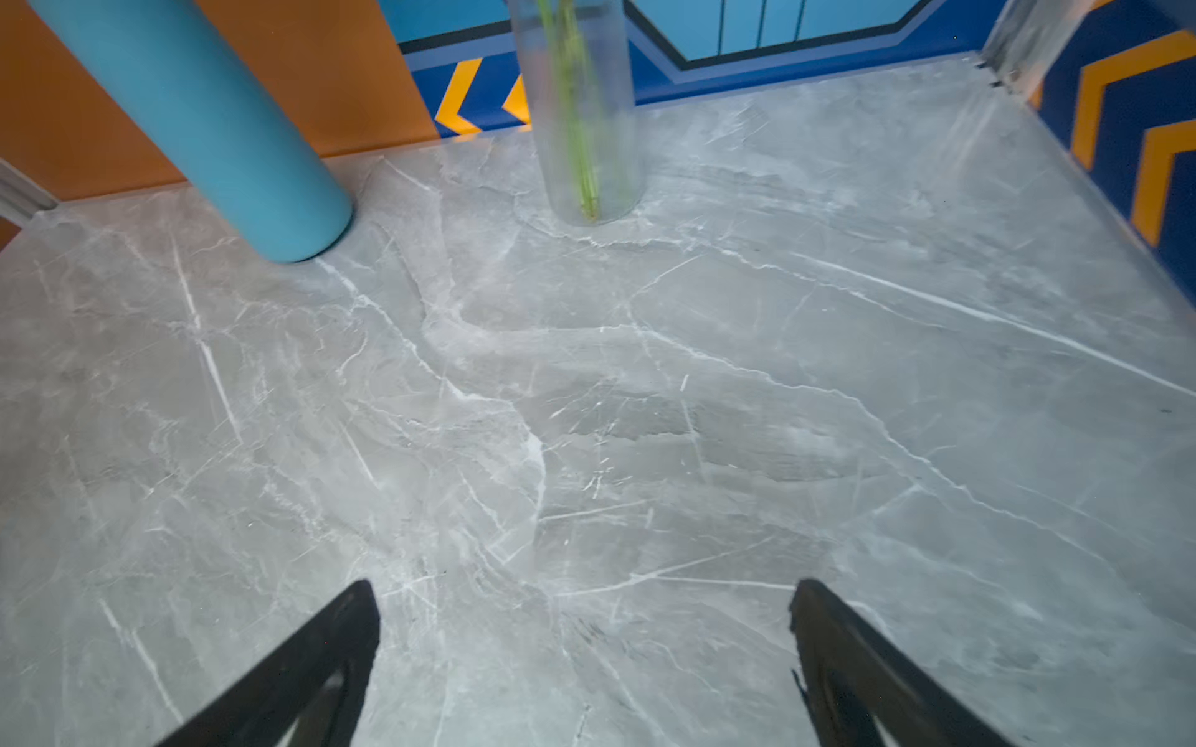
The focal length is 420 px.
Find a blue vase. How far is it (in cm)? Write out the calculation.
Position in the image: (159, 58)
Edges: (156, 143), (244, 65)
Span in the image = √((244 - 156)² + (143 - 65)²) = 118 px
Real span ≈ 8.8 cm
Distance = focal length × real span / span in the image = 420 × 8.8 / 118 = 31.3 cm
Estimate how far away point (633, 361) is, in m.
0.290
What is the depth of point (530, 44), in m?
0.284
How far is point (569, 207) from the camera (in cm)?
35.7
